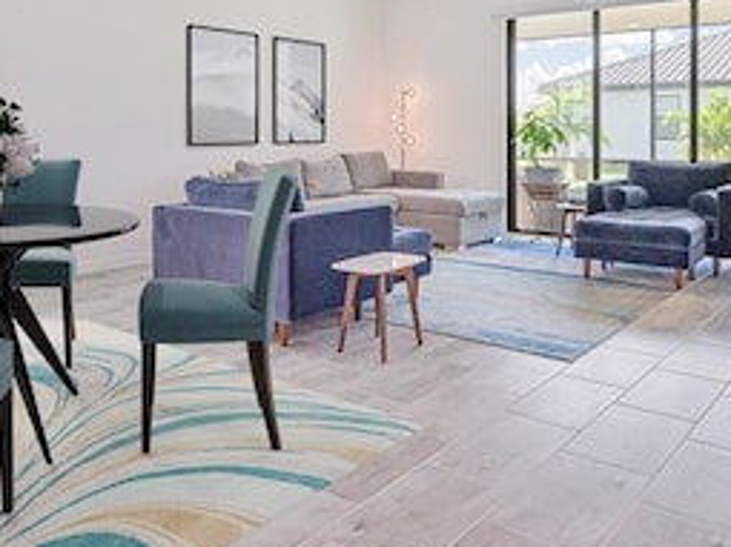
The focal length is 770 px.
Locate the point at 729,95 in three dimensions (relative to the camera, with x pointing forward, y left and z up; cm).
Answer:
(716, -316, 163)

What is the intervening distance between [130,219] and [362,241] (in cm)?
189

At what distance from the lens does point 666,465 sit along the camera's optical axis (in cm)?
295

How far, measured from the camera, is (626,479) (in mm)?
2816

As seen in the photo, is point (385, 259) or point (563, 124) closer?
point (385, 259)

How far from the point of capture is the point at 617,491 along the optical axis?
108 inches

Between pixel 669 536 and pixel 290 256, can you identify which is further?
pixel 290 256

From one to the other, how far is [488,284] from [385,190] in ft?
8.24

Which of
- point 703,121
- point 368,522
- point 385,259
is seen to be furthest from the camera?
point 703,121

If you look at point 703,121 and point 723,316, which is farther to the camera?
point 703,121

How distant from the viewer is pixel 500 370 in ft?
12.7

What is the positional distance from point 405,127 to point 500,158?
1199mm

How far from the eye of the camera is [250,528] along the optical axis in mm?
2347

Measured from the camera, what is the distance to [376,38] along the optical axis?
28.7 ft

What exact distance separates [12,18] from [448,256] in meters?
4.06

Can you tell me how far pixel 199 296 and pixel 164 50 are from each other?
396cm

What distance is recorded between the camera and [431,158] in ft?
28.6

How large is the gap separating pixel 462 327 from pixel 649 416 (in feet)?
4.42

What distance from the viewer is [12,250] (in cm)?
256

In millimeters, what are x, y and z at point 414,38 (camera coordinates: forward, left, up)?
(8599, -534, 2707)

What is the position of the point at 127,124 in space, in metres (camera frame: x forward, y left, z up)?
(5.87, 1.92, 1.20)

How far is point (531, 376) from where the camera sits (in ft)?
12.5

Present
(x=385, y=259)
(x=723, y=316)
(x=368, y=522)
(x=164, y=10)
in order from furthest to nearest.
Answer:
(x=164, y=10) → (x=723, y=316) → (x=385, y=259) → (x=368, y=522)
